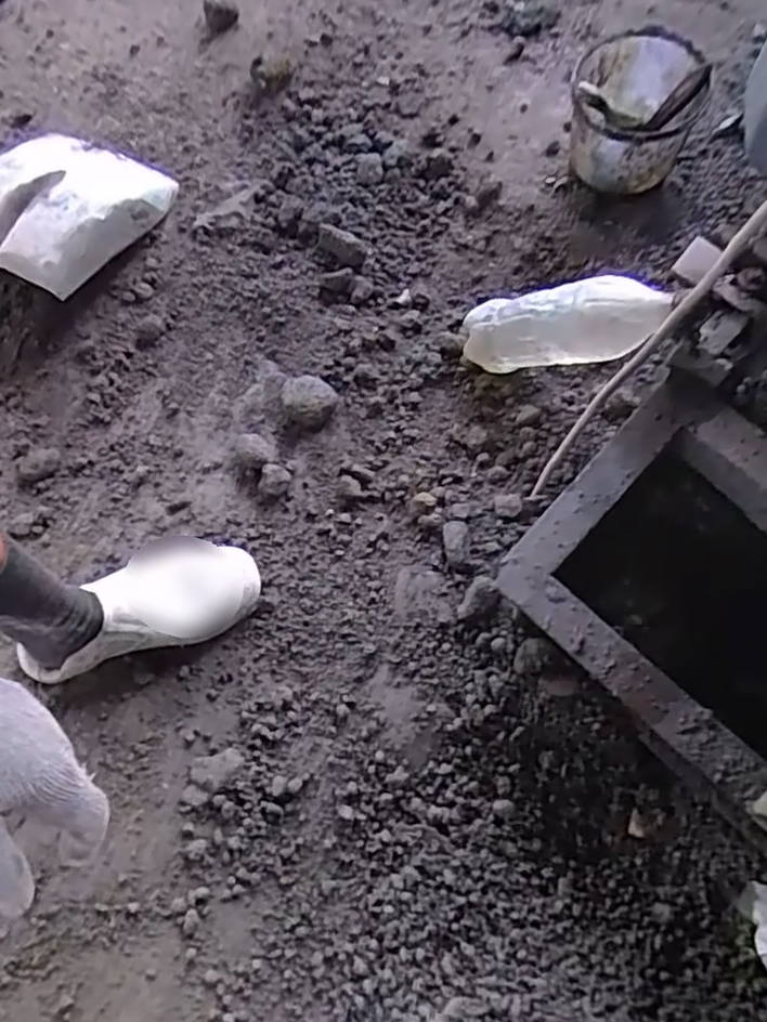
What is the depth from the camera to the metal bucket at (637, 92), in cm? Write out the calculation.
Edge pixels: (639, 29), (639, 194)
Real size across the view ≈ 18.8 cm
Apparent size = 194 - 29 = 165 px
Focal length ≈ 710 px
Depth = focal length × real size / apparent size = 710 × 18.8 / 165 = 80.9 cm
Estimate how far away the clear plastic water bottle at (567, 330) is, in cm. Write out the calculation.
Edge pixels: (461, 329), (673, 302)
Real size across the view ≈ 22.0 cm
Apparent size = √((673 - 461)² + (329 - 302)²) = 214 px
Depth = focal length × real size / apparent size = 710 × 22.0 / 214 = 73.0 cm
